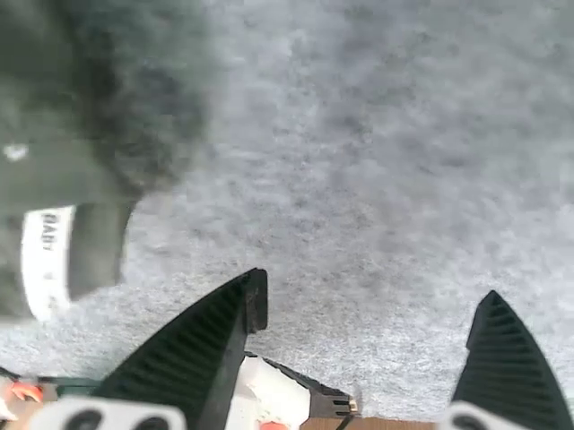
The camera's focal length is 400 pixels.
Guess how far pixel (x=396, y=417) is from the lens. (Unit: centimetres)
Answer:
27.5 centimetres.
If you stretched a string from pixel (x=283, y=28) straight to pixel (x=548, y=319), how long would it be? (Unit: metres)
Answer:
0.171 metres.
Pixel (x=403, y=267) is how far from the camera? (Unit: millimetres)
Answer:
173 millimetres.
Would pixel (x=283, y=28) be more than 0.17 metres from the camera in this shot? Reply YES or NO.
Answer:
NO.
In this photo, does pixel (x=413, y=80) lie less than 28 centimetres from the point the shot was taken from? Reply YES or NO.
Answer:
YES.
